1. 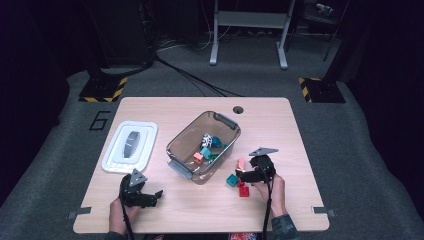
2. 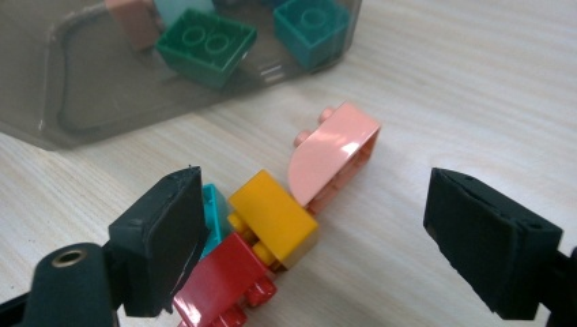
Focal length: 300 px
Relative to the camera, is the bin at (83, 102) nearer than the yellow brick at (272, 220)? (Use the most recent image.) no
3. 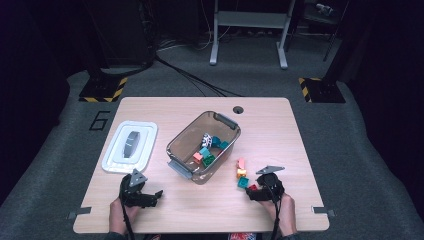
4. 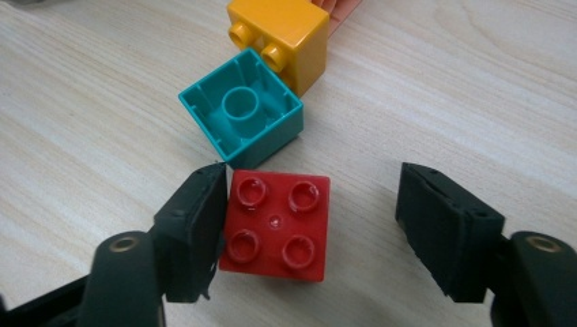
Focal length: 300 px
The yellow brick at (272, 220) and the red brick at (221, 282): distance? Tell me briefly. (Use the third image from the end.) Somewhere around 1.1 inches.
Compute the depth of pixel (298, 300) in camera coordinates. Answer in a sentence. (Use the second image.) I'd estimate 5.0 inches.
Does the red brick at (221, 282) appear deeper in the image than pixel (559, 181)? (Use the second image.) no
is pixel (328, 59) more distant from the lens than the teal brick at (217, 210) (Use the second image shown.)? yes
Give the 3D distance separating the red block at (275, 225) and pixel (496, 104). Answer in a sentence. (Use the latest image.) I'd say 4.1 inches.
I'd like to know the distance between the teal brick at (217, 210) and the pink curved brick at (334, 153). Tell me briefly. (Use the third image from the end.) Just about 2.1 inches.
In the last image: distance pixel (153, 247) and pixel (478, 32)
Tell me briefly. About 6.0 inches apart.
